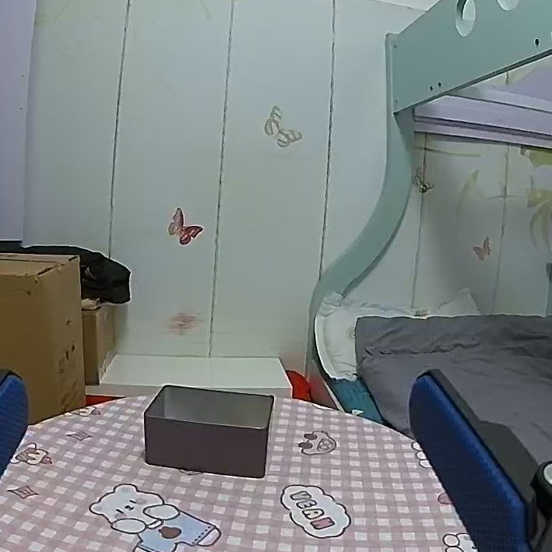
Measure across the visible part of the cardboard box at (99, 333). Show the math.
Physical span: about 25.5 cm
Opposite edges: (99, 304), (99, 383)
Span in the image = 383 - 304 = 79 px
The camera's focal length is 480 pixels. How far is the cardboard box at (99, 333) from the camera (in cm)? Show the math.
Depth = focal length * physical span / span in the image = 480 * 25.5 / 79 = 154.9 cm
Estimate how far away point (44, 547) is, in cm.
34.6
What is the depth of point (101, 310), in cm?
153.0
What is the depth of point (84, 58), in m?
1.691
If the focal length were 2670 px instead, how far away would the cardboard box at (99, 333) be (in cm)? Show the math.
Depth = focal length * physical span / span in the image = 2670 * 25.5 / 79 = 861.8 cm
